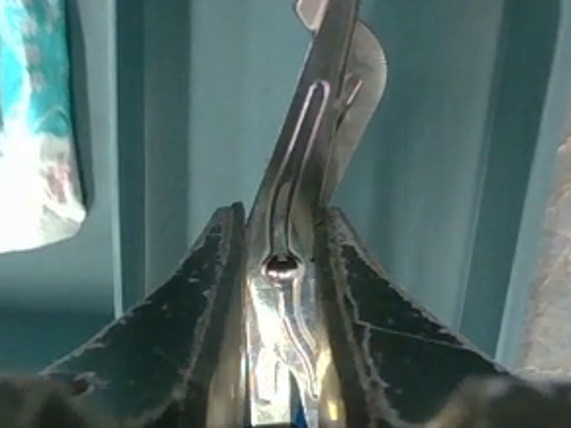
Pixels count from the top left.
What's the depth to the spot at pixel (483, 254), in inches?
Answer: 7.1 inches
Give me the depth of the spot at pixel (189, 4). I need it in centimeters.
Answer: 16.3 centimeters
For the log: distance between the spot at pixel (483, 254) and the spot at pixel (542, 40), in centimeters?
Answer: 5.3 centimeters
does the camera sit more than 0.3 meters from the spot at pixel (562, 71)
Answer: no
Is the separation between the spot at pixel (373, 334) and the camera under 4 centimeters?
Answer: no
